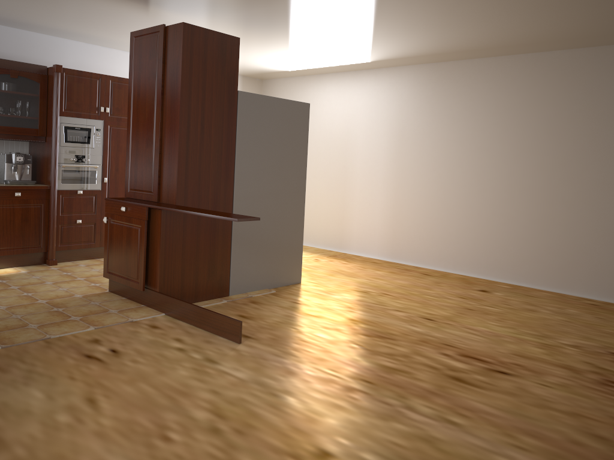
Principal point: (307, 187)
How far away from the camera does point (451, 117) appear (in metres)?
6.16

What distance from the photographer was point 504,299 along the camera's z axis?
496 centimetres

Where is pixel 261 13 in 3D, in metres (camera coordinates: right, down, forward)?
(-0.40, -1.51, 4.58)

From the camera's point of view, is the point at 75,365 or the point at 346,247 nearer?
the point at 75,365

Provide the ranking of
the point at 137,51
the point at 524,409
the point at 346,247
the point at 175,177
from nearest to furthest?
the point at 524,409, the point at 175,177, the point at 137,51, the point at 346,247

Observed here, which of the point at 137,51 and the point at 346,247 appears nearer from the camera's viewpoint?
the point at 137,51

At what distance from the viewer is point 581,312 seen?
459 cm

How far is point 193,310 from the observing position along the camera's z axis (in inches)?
145

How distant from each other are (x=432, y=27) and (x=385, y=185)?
2.45 m

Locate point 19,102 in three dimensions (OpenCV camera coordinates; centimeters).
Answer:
(-285, -84, 525)

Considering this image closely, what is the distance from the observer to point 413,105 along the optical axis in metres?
6.50

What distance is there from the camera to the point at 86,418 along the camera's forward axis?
2.33 meters

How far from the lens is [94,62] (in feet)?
20.5

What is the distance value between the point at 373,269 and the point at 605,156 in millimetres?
2647

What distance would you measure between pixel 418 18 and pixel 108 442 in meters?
3.83

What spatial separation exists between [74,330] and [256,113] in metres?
2.24

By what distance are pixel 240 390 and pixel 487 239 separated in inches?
156

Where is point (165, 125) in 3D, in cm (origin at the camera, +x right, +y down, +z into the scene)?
(-111, -49, 416)

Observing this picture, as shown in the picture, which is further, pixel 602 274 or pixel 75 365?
pixel 602 274

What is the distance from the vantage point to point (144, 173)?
4.33 metres

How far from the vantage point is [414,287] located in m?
5.25

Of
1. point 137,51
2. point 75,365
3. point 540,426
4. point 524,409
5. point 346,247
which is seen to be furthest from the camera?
point 346,247

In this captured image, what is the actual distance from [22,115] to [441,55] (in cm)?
444
